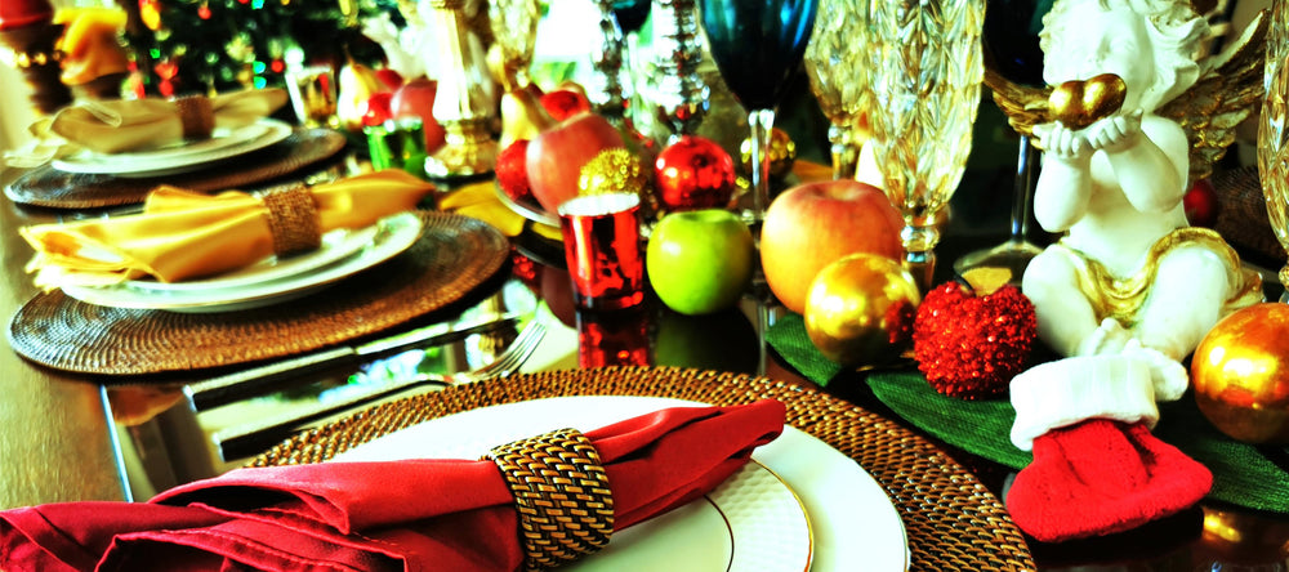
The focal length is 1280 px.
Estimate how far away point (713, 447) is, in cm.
61.1
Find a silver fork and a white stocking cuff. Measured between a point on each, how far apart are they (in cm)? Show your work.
Silver fork: at (299, 419), depth ≈ 78.2 cm
White stocking cuff: at (1080, 394), depth ≈ 65.8 cm
Difference across the image ≈ 43.7 cm
Depth difference = 78.2 - 65.8 = 12.4 cm
Distance = √(difference across the image² + depth difference²) = √(43.7² + 12.4²) = 45.4 cm
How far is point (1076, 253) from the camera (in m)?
0.761
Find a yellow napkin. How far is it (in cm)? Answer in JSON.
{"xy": [200, 232], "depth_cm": 95.3}
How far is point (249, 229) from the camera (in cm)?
97.8
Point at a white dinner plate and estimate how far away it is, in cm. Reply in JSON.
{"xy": [262, 293], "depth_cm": 93.1}
